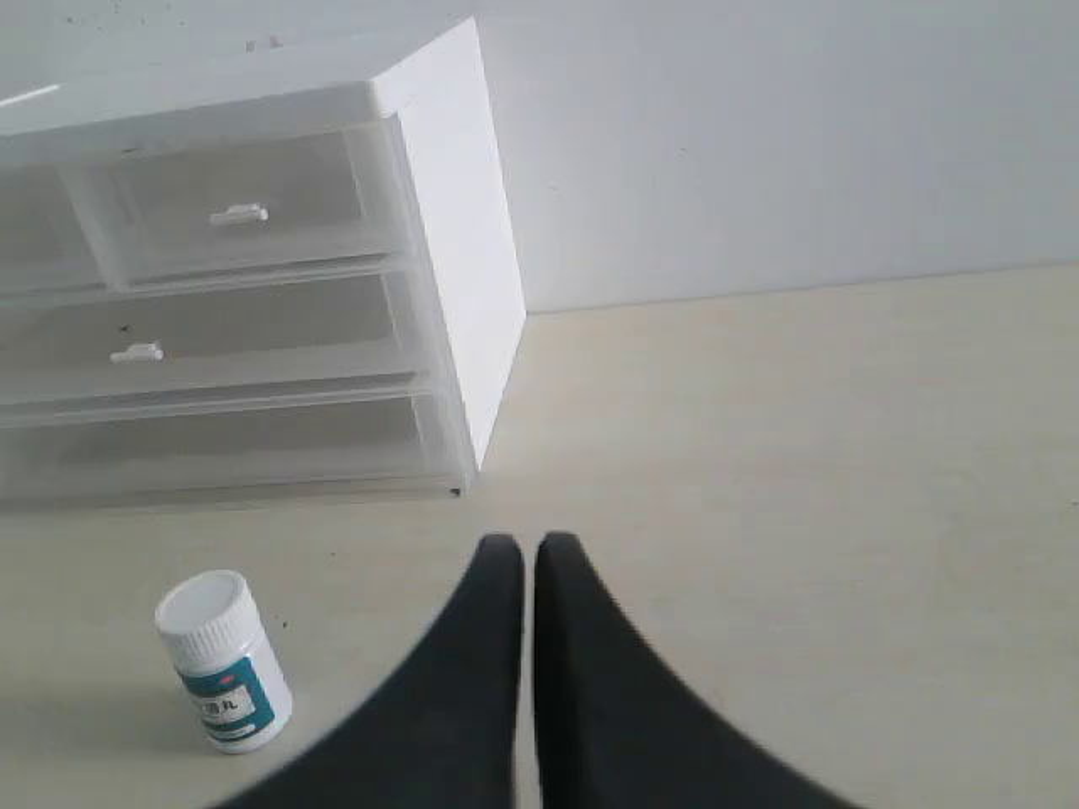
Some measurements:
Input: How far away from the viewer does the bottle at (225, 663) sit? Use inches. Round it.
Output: 13 inches from the camera.
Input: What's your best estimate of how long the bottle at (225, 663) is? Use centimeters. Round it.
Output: around 8 centimeters
